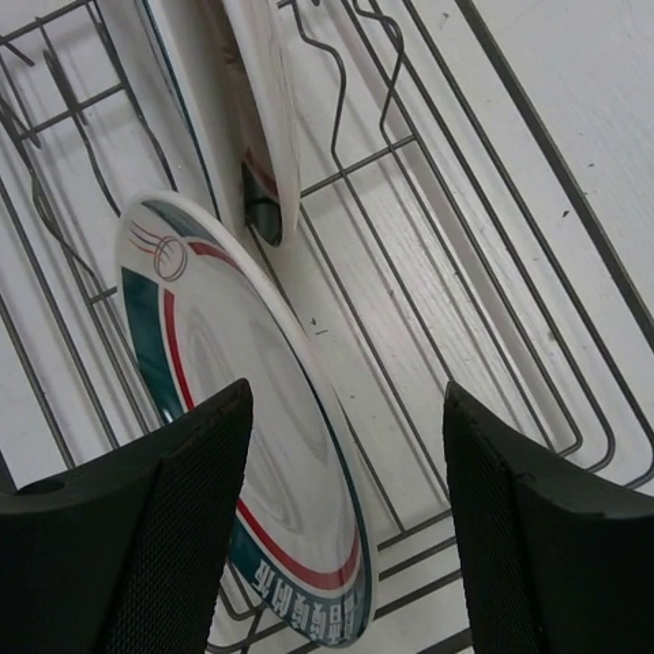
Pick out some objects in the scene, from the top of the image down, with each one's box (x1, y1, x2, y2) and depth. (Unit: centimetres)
white plate: [134, 0, 245, 236]; 14.9 cm
white plate: [98, 0, 214, 211]; 33.7 cm

